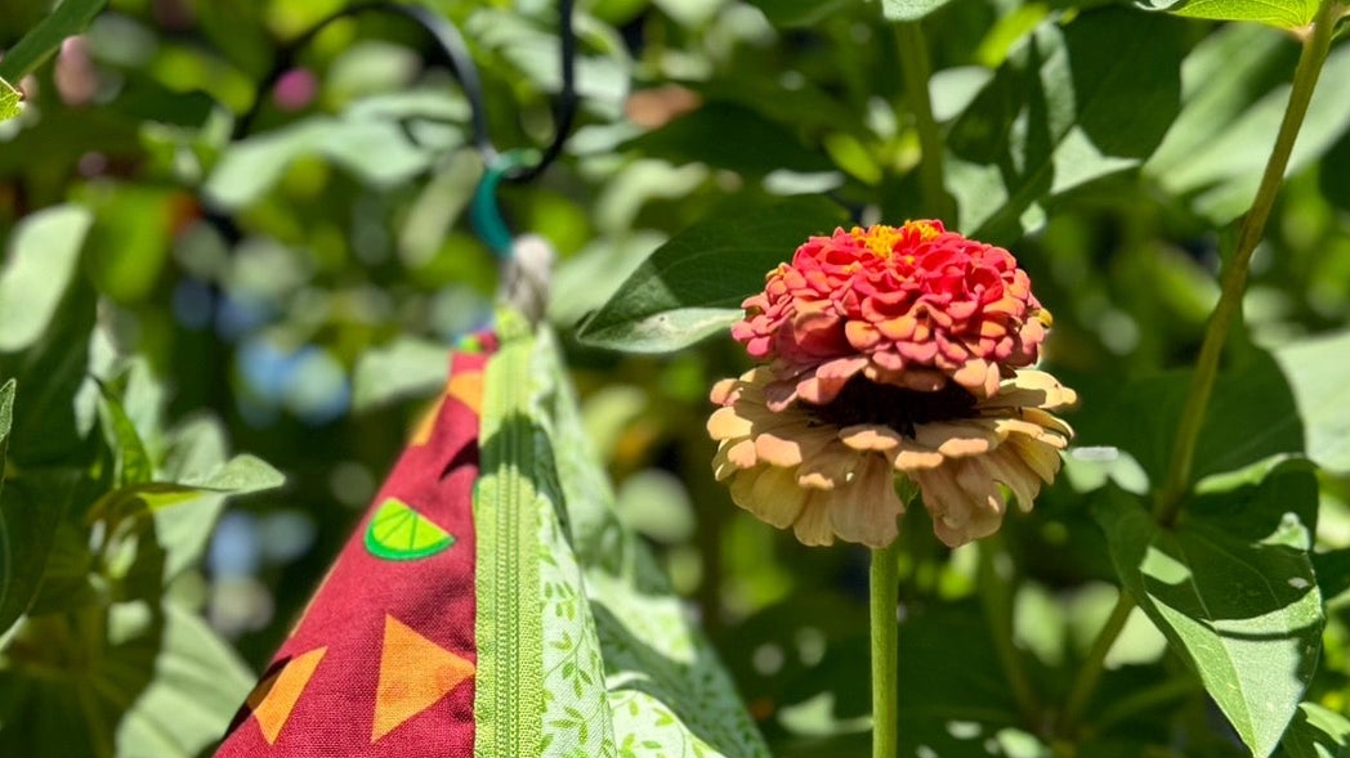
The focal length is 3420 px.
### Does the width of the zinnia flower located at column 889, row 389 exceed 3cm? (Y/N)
Y

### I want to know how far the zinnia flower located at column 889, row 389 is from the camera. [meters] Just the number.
0.528

